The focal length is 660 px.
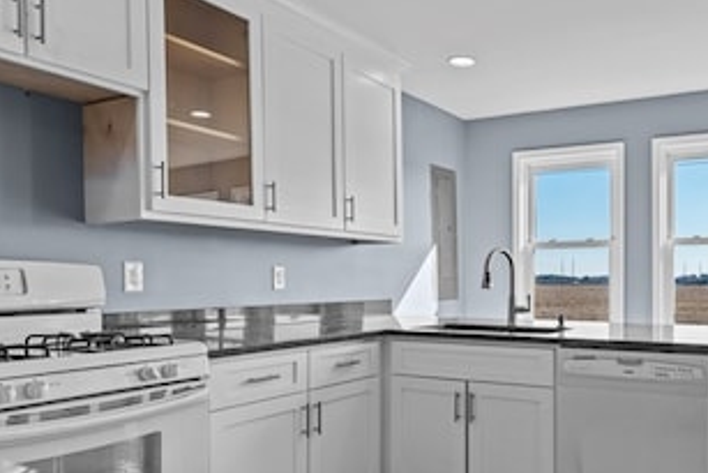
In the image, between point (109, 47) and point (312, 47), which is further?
point (312, 47)

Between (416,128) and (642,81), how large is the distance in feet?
5.13

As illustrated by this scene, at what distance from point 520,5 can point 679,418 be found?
6.62 ft

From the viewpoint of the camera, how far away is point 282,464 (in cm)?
269

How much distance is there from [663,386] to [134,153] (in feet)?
7.12

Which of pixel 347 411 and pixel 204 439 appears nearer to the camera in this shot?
pixel 204 439

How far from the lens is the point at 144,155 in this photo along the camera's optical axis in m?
2.66

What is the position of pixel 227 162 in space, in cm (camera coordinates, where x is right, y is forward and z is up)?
(-48, 295, 29)

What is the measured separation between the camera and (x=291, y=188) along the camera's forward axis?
3207mm

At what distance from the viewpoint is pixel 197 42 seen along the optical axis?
2889 millimetres

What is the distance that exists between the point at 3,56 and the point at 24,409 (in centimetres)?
107

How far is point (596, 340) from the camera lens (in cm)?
260

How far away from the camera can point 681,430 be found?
233 cm

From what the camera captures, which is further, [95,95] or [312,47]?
[312,47]

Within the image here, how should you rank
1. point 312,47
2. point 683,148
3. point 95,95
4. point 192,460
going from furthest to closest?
point 683,148
point 312,47
point 95,95
point 192,460

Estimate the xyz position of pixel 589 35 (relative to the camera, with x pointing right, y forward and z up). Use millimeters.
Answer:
(1255, 3442, 1058)

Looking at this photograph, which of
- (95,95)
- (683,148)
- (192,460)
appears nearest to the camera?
(192,460)

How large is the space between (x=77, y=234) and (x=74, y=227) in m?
0.03

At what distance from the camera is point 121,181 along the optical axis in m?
2.71

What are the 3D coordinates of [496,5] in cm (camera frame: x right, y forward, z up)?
(70, 318, 108)

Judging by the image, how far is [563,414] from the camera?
2654 mm

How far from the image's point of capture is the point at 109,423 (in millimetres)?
2054

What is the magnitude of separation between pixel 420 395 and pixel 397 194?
125 cm
